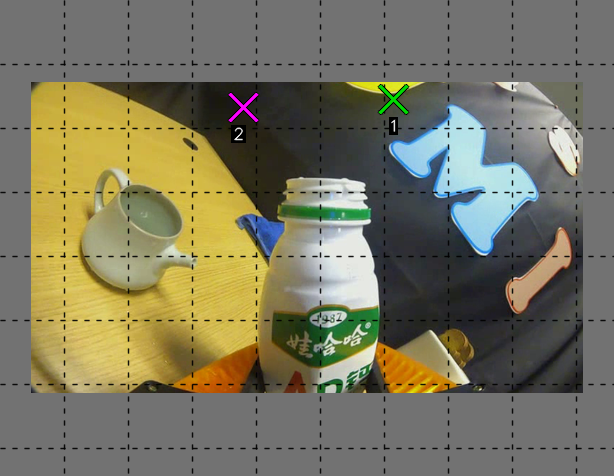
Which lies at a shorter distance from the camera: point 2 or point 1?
point 1
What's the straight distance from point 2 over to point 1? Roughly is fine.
414 mm
